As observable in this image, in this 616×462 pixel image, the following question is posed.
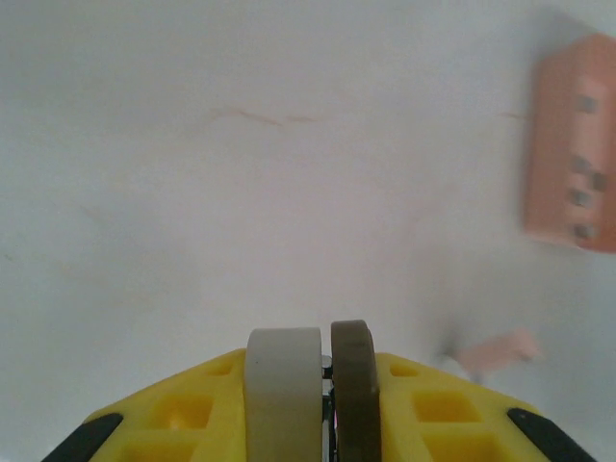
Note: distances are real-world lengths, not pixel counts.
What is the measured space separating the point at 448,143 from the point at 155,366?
0.255m

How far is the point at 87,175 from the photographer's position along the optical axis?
18.9 cm

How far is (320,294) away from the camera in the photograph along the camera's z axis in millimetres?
251

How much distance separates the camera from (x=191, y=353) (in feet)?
0.706

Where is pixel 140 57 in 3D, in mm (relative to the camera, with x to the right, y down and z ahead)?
(-89, -91, 197)

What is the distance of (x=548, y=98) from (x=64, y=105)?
36.2 cm

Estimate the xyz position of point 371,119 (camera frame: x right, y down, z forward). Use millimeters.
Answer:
(43, -77, 262)

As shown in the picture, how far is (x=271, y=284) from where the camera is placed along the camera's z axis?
23.5 centimetres

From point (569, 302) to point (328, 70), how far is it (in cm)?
33.1

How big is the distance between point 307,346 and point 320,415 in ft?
0.048

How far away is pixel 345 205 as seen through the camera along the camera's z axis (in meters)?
0.256

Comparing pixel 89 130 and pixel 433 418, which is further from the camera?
pixel 89 130

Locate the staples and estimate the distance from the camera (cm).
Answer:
[327, 381], 7.6 cm

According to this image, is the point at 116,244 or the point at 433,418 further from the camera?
the point at 116,244

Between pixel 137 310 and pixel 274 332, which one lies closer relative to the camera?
pixel 274 332

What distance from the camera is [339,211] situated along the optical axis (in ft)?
0.834

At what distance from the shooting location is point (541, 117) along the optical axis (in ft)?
1.083

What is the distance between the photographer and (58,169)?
184 millimetres
